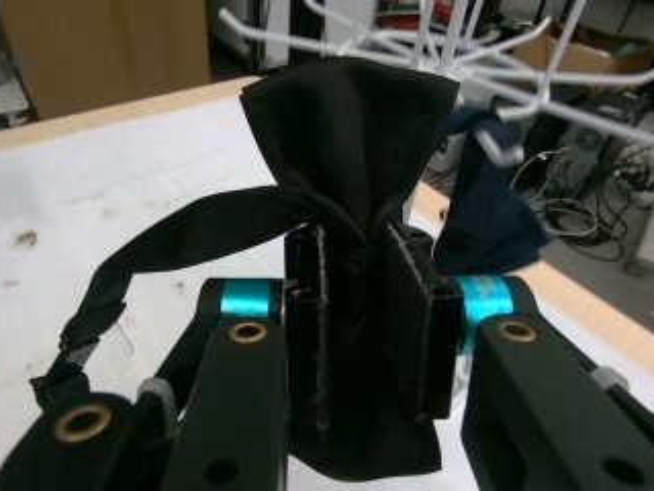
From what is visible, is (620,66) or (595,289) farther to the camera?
(620,66)

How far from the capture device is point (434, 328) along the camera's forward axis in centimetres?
7.8

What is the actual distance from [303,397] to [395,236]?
0.131ft

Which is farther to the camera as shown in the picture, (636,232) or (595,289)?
(636,232)

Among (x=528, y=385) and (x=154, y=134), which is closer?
(x=528, y=385)

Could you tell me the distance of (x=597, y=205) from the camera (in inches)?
64.82

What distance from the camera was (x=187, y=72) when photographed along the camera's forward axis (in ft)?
6.678

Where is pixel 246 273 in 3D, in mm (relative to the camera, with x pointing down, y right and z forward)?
(24, -70, 382)

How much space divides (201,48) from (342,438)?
2.209 m

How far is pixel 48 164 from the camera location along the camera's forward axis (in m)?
0.479

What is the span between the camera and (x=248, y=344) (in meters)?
0.066

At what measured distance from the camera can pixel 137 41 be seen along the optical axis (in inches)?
71.89

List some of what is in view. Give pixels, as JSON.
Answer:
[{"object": "black bow tie", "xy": [356, 144]}]

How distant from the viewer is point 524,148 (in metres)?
1.505

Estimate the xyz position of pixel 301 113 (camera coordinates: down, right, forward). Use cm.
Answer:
(-2.9, -0.6, 9.8)

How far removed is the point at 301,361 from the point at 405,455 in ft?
0.119

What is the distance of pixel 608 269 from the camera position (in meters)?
1.425

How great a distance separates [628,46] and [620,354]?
240.0 centimetres
